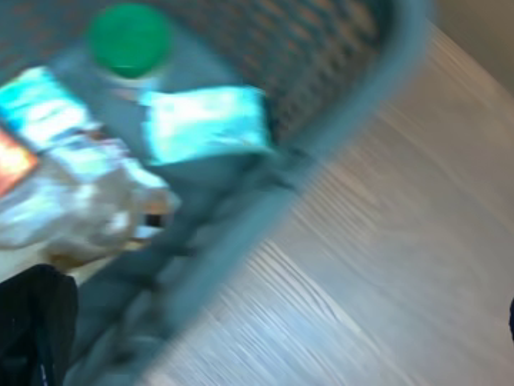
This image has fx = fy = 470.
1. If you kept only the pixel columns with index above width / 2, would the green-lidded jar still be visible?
No.
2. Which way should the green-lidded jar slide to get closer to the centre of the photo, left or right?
Right.
